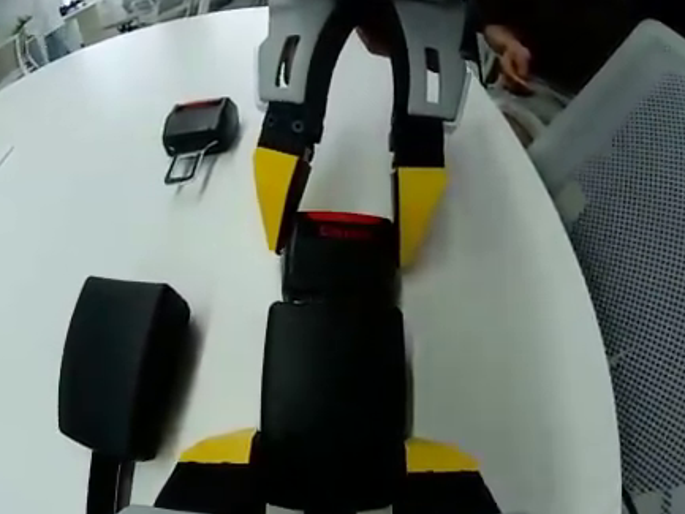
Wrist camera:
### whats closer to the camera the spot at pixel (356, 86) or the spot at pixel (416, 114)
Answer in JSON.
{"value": "spot at pixel (416, 114)"}

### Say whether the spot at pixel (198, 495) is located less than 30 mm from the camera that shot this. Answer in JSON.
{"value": false}

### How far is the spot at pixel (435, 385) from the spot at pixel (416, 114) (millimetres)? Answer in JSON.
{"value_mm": 123}

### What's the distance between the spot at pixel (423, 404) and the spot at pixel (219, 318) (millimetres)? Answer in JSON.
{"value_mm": 102}

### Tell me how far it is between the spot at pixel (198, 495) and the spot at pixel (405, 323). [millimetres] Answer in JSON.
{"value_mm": 119}

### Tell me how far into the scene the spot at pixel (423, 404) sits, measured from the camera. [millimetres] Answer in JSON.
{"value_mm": 136}

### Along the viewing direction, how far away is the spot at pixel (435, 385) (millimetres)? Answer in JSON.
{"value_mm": 141}

